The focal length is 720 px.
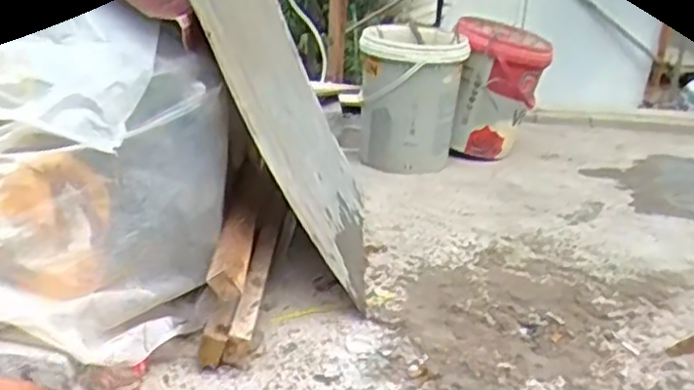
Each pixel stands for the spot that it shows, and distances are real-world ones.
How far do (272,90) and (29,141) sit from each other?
0.450 meters

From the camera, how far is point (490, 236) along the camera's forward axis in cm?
156.2

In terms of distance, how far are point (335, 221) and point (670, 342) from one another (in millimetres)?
634

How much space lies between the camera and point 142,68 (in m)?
1.053

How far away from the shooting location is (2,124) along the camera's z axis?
104.1cm

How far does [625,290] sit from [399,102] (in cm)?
69.5

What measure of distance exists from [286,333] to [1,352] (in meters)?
0.439

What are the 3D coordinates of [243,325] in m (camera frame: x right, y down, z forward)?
(-0.165, 0.207, 1.144)

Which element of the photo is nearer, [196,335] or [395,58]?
[196,335]

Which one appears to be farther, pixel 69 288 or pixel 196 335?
pixel 196 335

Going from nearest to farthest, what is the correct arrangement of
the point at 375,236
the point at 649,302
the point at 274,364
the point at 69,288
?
the point at 69,288 < the point at 274,364 < the point at 649,302 < the point at 375,236

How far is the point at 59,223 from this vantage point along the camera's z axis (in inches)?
40.61

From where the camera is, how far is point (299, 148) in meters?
1.385

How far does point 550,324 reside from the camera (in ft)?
4.091

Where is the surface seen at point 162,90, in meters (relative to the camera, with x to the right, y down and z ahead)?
(-0.277, -0.157, 1.080)

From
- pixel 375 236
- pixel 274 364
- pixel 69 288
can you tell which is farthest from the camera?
pixel 375 236

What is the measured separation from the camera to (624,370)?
116.0 cm

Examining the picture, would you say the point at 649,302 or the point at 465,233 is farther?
the point at 465,233

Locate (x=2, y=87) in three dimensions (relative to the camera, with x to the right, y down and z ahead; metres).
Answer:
(-0.473, -0.148, 0.989)

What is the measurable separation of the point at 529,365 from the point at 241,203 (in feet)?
1.991

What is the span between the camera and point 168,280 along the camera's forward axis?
1163 millimetres

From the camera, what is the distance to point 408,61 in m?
1.673

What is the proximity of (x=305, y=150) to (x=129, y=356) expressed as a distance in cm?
54.4
